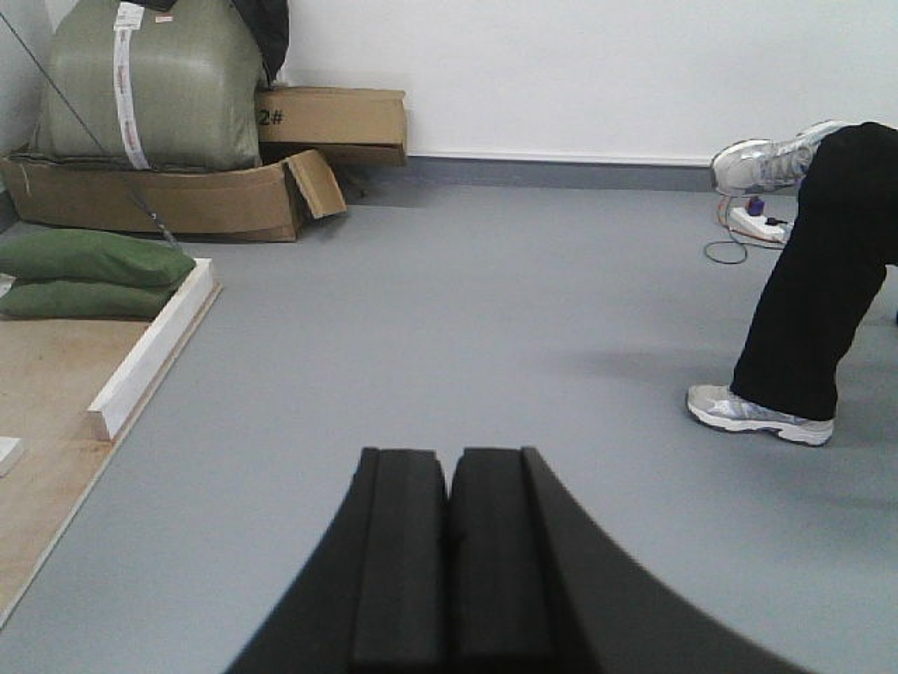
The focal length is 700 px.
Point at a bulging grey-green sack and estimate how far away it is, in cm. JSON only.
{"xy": [194, 62], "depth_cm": 202.7}
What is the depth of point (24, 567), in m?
1.163
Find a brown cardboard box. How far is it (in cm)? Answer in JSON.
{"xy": [357, 125], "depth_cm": 231.4}
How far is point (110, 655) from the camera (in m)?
1.050
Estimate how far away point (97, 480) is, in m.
1.348
